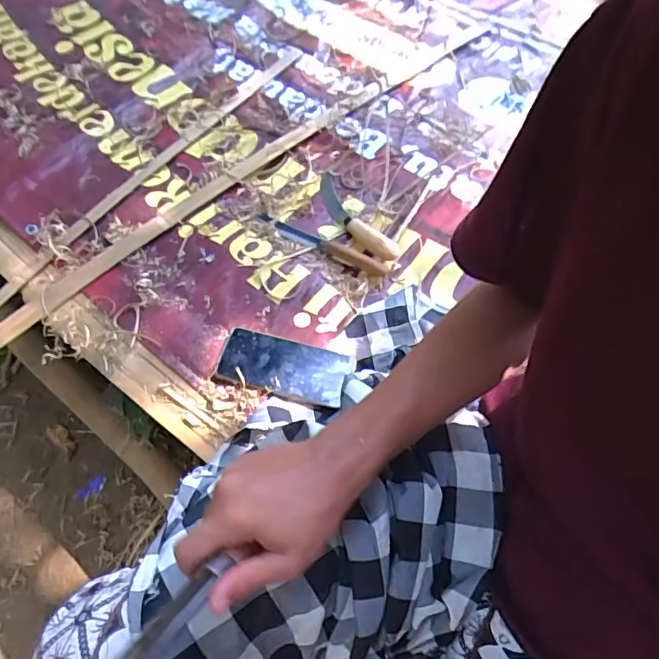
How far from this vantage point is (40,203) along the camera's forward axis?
78.8cm

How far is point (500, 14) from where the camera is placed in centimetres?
108.4

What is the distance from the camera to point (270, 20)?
1092 mm

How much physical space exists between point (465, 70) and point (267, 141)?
1.264 feet

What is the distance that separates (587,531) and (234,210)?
0.638 meters

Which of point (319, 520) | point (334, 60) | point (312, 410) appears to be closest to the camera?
point (319, 520)

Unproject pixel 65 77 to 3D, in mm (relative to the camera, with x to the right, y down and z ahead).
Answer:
(-486, -458, 961)

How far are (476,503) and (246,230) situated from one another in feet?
1.707

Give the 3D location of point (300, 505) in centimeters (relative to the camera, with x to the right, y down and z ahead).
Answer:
(-1.9, 11.2, 32.5)

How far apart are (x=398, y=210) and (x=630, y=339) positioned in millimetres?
560

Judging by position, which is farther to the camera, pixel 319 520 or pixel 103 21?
pixel 103 21

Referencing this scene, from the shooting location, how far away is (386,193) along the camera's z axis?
2.654 feet

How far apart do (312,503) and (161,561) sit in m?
0.147

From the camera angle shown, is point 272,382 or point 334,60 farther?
point 334,60

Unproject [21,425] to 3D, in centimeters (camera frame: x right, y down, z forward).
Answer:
(-67.4, 21.0, 108.2)

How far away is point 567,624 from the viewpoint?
367 mm

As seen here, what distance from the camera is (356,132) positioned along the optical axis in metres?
0.876

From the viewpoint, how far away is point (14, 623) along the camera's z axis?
0.872m

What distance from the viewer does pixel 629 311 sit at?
25.2 centimetres

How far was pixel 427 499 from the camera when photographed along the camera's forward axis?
1.301 feet

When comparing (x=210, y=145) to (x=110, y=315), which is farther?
(x=210, y=145)

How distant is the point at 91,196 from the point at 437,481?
682 millimetres

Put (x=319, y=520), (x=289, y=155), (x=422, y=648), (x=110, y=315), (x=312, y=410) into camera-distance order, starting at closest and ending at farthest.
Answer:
(x=319, y=520) < (x=422, y=648) < (x=312, y=410) < (x=110, y=315) < (x=289, y=155)
